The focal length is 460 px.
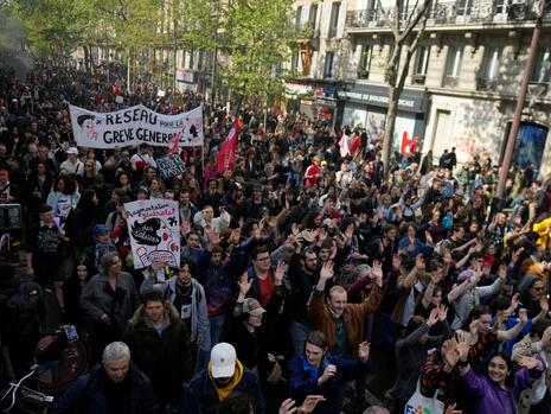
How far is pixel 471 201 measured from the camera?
36.5ft

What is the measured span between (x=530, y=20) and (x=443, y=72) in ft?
16.7

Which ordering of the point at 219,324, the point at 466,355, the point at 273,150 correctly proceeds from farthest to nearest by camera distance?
the point at 273,150 → the point at 219,324 → the point at 466,355

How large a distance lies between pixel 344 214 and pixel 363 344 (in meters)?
5.30

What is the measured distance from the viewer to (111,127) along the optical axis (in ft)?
31.8

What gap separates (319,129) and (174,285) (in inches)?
755

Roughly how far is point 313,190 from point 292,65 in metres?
27.0

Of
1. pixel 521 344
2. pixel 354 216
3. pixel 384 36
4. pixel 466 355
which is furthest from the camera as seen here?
pixel 384 36

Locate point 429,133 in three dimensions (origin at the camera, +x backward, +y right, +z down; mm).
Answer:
(-23825, 8116, -3873)

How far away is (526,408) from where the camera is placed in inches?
168

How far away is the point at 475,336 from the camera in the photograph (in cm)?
428

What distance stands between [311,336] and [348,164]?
11.0 metres

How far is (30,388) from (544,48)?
2105 cm

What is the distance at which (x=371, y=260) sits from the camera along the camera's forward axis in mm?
7273

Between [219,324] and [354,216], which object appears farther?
[354,216]

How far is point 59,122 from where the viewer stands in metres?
16.5

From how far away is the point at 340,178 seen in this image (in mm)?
12291

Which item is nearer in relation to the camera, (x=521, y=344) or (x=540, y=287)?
(x=521, y=344)

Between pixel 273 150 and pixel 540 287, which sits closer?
pixel 540 287

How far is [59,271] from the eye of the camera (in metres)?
6.57

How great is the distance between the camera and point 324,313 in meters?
4.48

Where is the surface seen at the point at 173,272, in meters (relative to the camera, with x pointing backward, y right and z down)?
(-5.72, -1.22, 0.79)

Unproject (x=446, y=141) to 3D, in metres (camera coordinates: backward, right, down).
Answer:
(-22.93, 8.68, -3.32)
